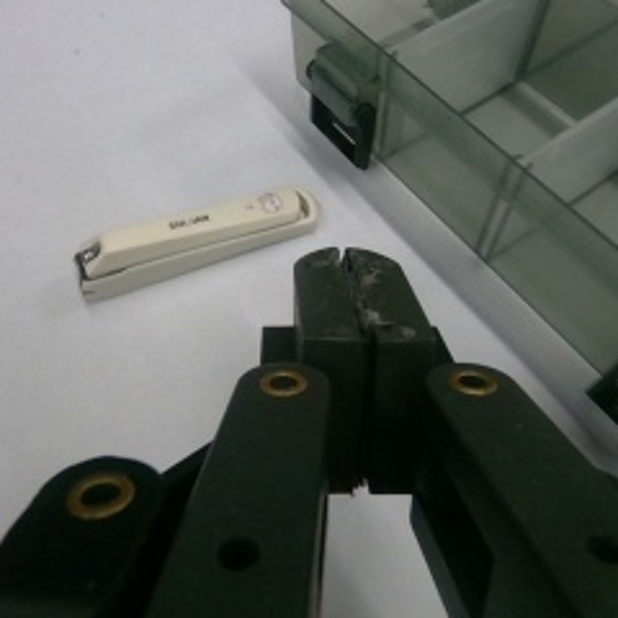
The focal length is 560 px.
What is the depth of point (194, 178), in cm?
18.3
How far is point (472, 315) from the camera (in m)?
0.154
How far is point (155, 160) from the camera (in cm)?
18.7
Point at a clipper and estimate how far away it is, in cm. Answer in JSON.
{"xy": [191, 238], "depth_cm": 15.7}
